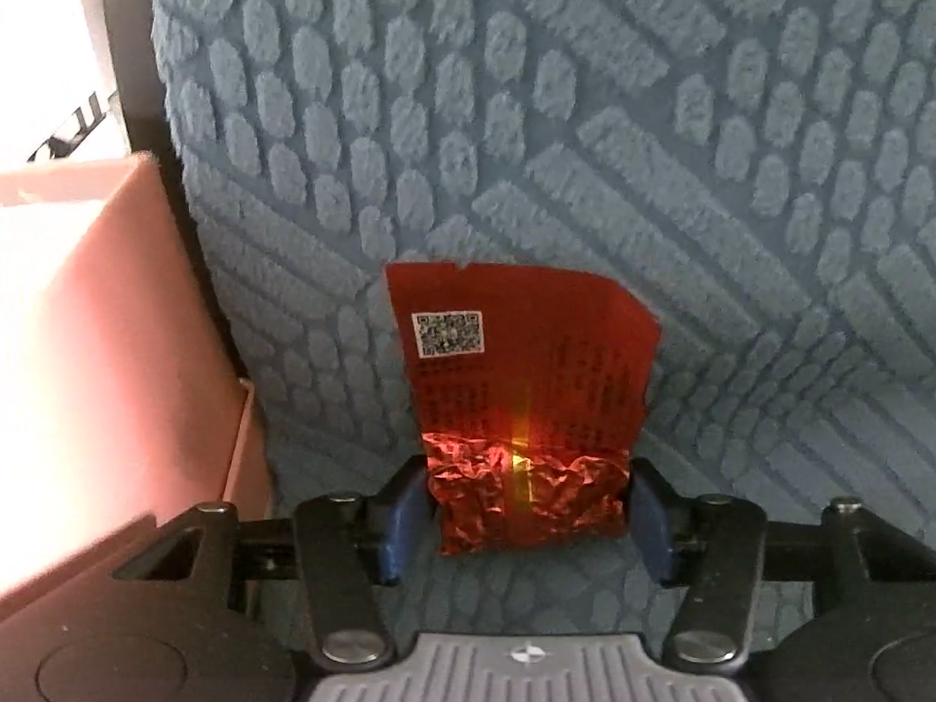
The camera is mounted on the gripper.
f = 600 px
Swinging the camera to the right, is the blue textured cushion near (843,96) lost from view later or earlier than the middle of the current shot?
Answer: later
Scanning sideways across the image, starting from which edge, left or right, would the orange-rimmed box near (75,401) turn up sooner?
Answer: left
